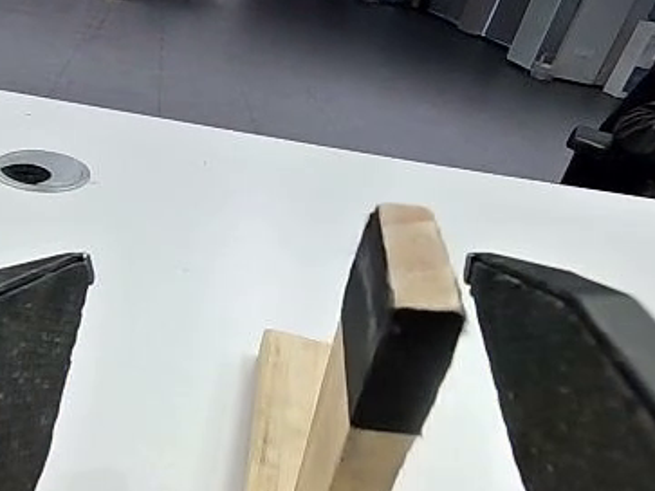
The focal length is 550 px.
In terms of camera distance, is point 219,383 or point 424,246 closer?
point 424,246

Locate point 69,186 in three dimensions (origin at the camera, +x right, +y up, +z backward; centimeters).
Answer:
(-16.1, 3.7, -33.0)

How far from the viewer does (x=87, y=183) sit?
0.338 m

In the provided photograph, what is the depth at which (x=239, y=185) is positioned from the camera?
39.6 centimetres

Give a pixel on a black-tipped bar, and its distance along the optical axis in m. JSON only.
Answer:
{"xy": [394, 311], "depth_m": 0.071}

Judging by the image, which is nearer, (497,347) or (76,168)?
(497,347)

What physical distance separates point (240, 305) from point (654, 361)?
231 mm

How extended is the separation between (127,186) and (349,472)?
11.91 inches

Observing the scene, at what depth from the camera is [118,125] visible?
425 mm

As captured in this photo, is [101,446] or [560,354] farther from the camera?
[101,446]

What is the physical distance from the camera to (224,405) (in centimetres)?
22.4

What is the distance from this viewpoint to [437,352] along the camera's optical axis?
2.89 inches

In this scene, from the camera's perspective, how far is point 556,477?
0.238ft

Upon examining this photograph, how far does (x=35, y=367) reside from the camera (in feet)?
0.248

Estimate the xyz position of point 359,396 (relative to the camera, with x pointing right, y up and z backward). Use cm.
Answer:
(0.5, -2.2, -8.0)

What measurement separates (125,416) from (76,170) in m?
0.202

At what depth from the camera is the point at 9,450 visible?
0.069 m
